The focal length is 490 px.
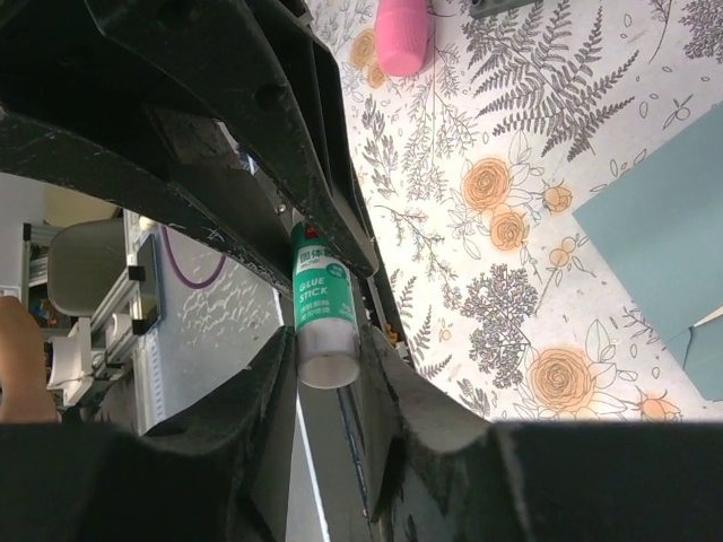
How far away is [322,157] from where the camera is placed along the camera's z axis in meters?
0.150

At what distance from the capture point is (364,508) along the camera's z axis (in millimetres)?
415

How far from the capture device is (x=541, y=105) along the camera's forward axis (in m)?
0.343

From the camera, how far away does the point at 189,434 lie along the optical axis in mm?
68

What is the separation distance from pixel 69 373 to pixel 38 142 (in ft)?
3.605

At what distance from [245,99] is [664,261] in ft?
0.845

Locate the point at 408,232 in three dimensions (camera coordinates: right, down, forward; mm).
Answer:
(39, -33, 418)

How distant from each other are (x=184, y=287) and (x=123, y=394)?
333mm

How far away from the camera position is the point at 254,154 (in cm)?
12.8

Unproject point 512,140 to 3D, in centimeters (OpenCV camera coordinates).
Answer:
(10.7, -9.3, 35.6)

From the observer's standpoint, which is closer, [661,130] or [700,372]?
[700,372]

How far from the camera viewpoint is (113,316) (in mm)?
908

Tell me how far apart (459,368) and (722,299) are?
0.548 feet

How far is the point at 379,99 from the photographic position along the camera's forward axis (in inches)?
18.21

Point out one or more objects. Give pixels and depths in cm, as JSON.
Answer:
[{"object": "envelope", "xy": [696, 216], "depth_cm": 27.0}]

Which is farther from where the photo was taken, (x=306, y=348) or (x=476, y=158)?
(x=476, y=158)

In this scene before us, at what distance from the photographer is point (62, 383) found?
1022mm

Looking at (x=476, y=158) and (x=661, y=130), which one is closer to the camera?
(x=661, y=130)
